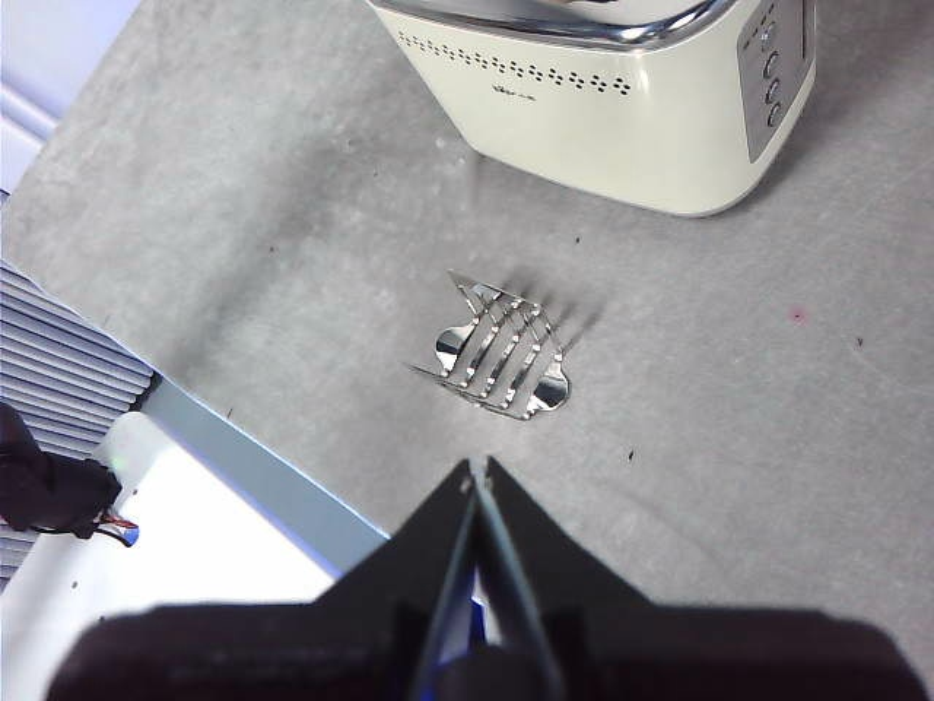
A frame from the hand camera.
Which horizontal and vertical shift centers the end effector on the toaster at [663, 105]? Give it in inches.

Move the gripper 3.7in right and 2.6in up.

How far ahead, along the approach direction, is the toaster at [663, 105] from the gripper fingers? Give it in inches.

I'd say 10.2in.

